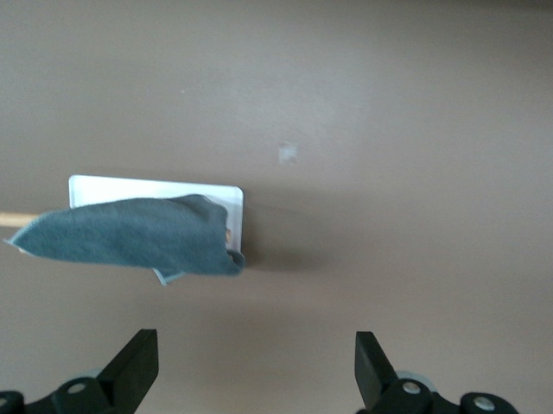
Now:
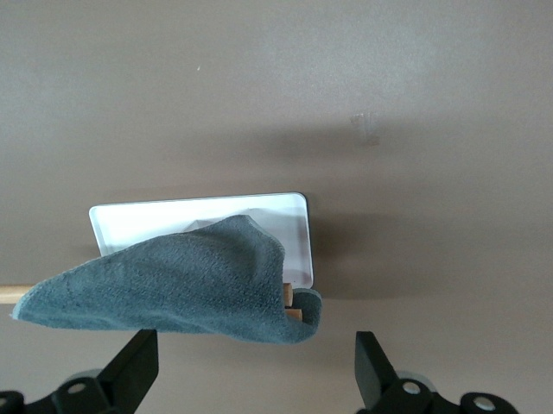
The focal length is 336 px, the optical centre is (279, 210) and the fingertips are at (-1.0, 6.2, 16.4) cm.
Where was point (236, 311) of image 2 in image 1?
[194, 242]
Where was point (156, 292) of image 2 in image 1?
[142, 225]
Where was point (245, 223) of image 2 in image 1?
[201, 199]
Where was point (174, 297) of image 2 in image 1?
[155, 229]
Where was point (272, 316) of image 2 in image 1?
[217, 248]
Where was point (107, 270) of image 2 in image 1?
[104, 210]
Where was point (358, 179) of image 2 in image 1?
[279, 184]
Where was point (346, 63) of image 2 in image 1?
[281, 109]
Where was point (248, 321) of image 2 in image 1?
[200, 251]
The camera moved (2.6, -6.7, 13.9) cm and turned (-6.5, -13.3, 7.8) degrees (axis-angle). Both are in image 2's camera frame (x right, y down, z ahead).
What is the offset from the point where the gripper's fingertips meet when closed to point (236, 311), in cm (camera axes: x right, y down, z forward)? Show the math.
In image 1: (194, 242)
Lens distortion: small
With the camera's turn undone = (194, 242) rotated by (6.5, 13.3, -7.8) degrees = (276, 209)
Disparity in y = 209 - 311 = -102 px
Pixels from centre = 209 - 210 = -1 px
Depth = (focal length * move down - pixels from centre * move ahead) / disparity = (336 * (-6.7) - (-1) * 13.9) / (-102) = (-2251.2 - (-13.9)) / (-102) = -2237.3 / (-102) = 21.9 cm
Right of the camera = (x - centre x) * depth / focal length = (236 - 279) * 21.9 / 336 = -2.8 cm
Down from the camera = (y - centre y) * depth / focal length = (311 - 210) * 21.9 / 336 = 6.6 cm
From the fingertips = (right, down, depth) - fingertips = (-2.8, 6.6, 21.9) - (-1.0, 6.2, 16.4) = (-1.8, 0.4, 5.5) cm
Would the fingertips close on that exact spot? no
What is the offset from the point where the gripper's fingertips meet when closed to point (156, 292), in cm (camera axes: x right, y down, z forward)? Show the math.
In image 1: (142, 225)
Lens distortion: small
With the camera's turn undone = (142, 225) rotated by (6.5, 13.3, -7.8) degrees = (227, 199)
Disparity in y = 199 - 292 = -93 px
Pixels from centre = 199 - 210 = -11 px
Depth = (focal length * move down - pixels from centre * move ahead) / disparity = (336 * (-6.7) - (-11) * 13.9) / (-93) = (-2251.2 - (-152.9)) / (-93) = -2098.3 / (-93) = 22.6 cm
Right of the camera = (x - centre x) * depth / focal length = (156 - 279) * 22.6 / 336 = -8.3 cm
Down from the camera = (y - centre y) * depth / focal length = (292 - 210) * 22.6 / 336 = 5.5 cm
From the fingertips = (right, down, depth) - fingertips = (-8.3, 5.5, 22.6) - (-1.0, 6.2, 16.4) = (-7.3, -0.7, 6.2) cm
Would the fingertips close on that exact spot? no
